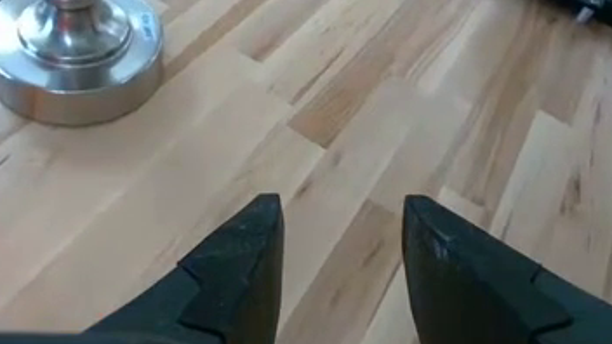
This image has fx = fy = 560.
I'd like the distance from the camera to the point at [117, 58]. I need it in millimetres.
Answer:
about 395 millimetres
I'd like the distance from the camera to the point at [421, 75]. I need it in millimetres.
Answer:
about 513 millimetres
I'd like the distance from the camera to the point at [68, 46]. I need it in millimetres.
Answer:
about 383 millimetres
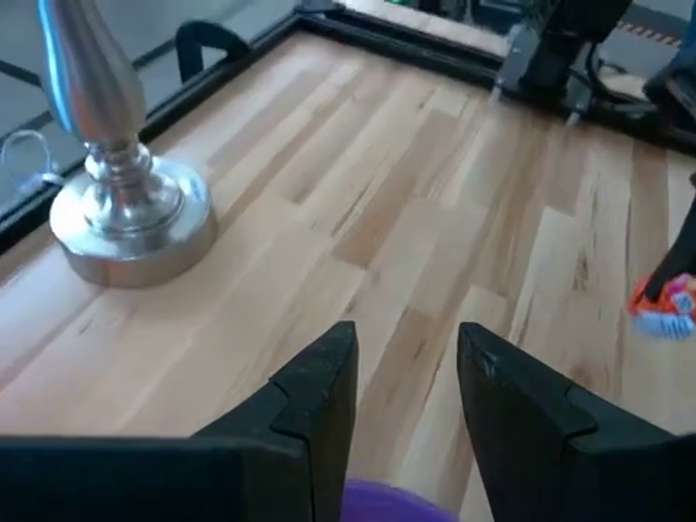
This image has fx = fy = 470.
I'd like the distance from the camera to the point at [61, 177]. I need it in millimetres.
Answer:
about 438 millimetres
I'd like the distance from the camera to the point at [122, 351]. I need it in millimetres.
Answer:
about 353 millimetres
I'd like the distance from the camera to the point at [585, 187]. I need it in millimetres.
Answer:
about 524 millimetres
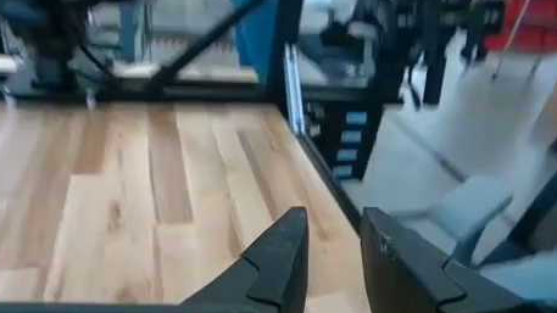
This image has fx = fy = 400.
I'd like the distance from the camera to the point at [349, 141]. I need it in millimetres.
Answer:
about 830 millimetres
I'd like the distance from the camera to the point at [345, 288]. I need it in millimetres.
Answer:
about 393 millimetres
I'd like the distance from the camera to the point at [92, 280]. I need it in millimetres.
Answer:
about 363 millimetres
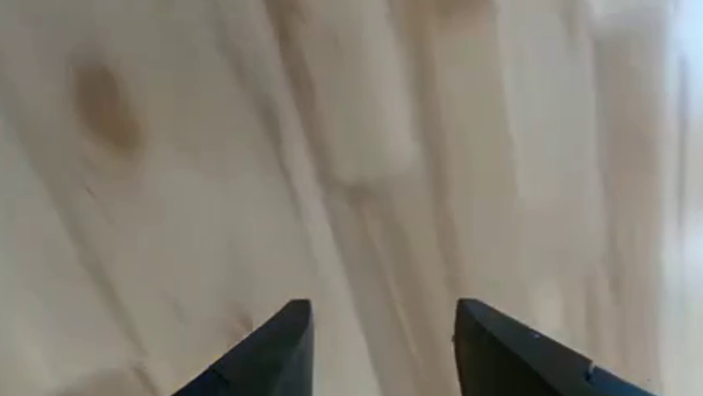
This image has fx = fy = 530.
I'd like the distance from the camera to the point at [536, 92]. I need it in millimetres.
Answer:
about 235 millimetres
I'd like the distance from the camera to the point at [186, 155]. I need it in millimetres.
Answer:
about 201 millimetres
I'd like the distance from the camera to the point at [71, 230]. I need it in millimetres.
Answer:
about 196 millimetres
